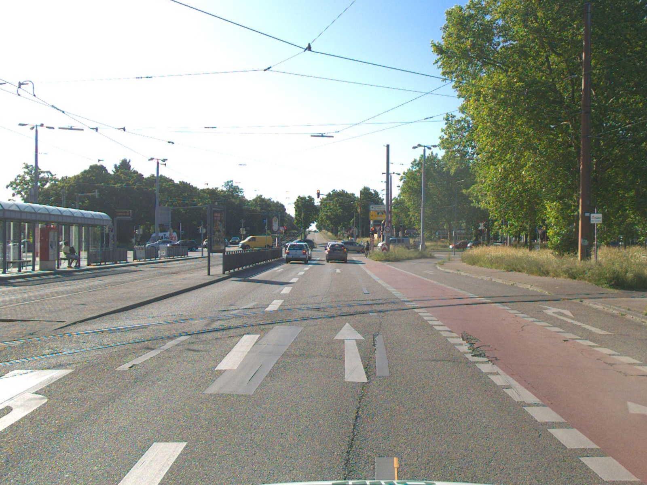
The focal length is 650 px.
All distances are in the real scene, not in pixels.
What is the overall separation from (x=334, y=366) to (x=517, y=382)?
213 centimetres

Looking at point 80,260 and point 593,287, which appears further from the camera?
point 80,260

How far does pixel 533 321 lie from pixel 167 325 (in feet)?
22.5

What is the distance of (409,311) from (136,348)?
6484 millimetres

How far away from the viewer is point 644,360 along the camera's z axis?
851 cm

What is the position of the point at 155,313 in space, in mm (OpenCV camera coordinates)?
(-3458, 1393, 13657)

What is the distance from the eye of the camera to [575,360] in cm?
841

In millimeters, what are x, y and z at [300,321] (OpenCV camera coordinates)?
(-433, 1401, 12160)

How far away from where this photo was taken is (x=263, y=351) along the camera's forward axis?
8.95 m

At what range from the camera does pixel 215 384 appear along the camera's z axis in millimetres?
6996

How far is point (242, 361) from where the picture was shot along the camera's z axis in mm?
8187

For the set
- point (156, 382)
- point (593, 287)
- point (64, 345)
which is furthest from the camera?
point (593, 287)

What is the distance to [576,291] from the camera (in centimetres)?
2010

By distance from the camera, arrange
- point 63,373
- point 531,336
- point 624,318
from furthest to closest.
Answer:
point 624,318 → point 531,336 → point 63,373

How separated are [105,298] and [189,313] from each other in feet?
11.9

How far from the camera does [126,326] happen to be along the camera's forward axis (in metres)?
11.4

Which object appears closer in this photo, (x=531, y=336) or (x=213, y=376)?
(x=213, y=376)

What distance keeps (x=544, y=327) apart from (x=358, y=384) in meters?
5.88

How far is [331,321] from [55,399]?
256 inches

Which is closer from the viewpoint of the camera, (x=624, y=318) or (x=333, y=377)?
(x=333, y=377)

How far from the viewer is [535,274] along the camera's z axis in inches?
1112

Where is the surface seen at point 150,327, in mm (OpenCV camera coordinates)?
(-2942, 1387, 11230)

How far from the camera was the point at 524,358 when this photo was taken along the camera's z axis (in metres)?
8.56
